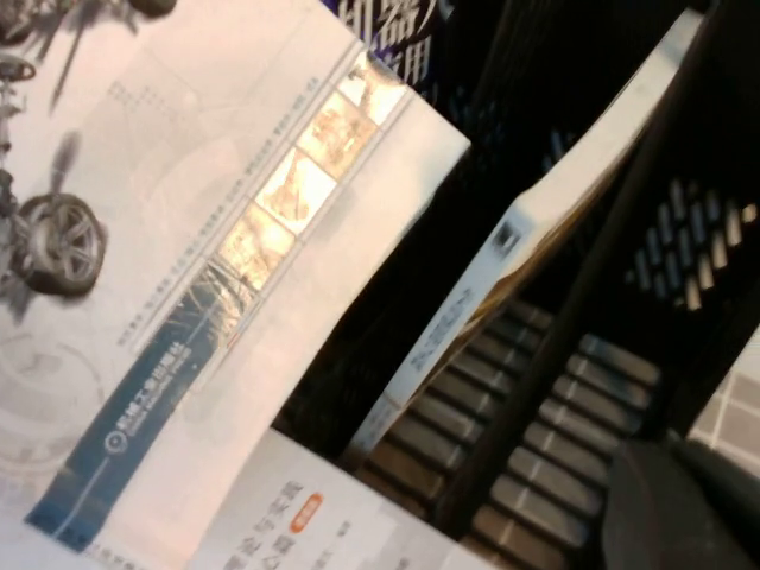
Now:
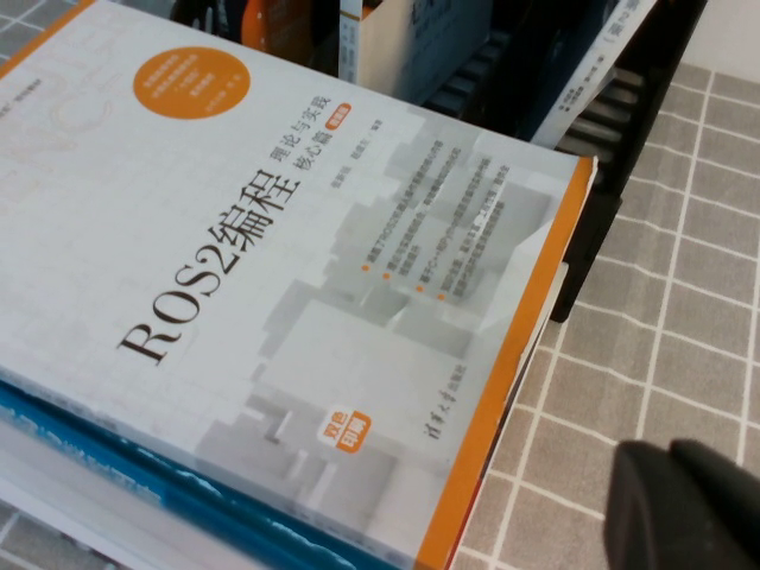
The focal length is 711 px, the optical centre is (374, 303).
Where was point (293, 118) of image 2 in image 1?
[259, 513]
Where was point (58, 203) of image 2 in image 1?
out of view
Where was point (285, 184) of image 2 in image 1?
out of view
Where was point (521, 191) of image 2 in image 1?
out of view
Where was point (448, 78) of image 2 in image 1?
[454, 359]
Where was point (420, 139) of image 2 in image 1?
[386, 554]
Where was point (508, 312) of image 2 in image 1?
out of view
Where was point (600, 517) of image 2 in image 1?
out of view
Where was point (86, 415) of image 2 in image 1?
out of view
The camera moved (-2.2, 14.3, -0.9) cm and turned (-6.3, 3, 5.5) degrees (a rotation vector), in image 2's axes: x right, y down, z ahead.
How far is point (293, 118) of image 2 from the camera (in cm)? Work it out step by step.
Same point in image 1: (259, 513)
Lens distortion: small
Corrected for the turn = (259, 513) rotated by (6.3, -3, -5.5) degrees = (241, 443)
Shift in y = 443 − 118 = 325 px
Pixels from centre = 443 − 303 = 140 px
Depth = (focal length × move down − pixels from centre × move ahead) / shift = (711 × 14.3 − 140 × (-0.9)) / 325 = (10167.3 − (-126)) / 325 = 10293.3 / 325 = 31.7 cm
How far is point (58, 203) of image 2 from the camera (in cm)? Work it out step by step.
Same point in image 1: out of view, so can't triangulate
Estimated depth ≈ 28.3 cm
